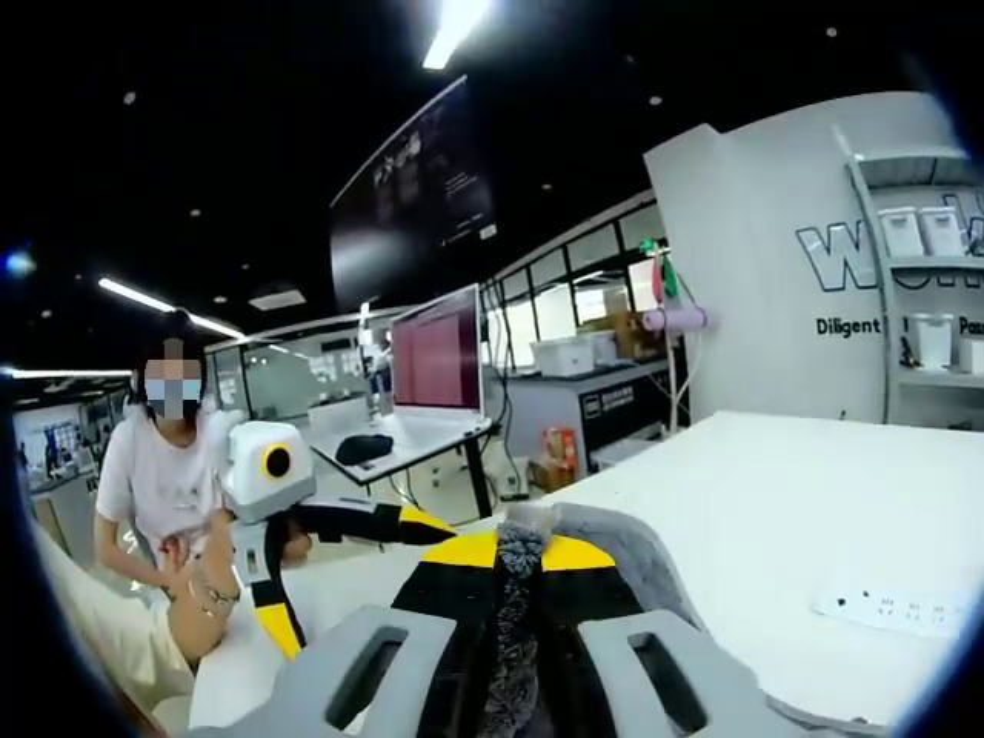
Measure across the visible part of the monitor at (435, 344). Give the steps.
True size ≈ 22.5 cm
Edge pixels: (434, 300), (438, 409)
Apparent size = sqrt((438 - 434)^2 + (409 - 300)^2) = 109 px
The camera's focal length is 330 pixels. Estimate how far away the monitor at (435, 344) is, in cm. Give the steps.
Distance from the camera = focal length * true size / apparent size = 330 * 22.5 / 109 = 68.1 cm
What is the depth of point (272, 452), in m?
0.181
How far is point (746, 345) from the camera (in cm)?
191.0
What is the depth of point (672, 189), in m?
2.081
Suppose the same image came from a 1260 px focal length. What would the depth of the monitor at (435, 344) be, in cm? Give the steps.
Distance from the camera = focal length * true size / apparent size = 1260 * 22.5 / 109 = 260.1 cm
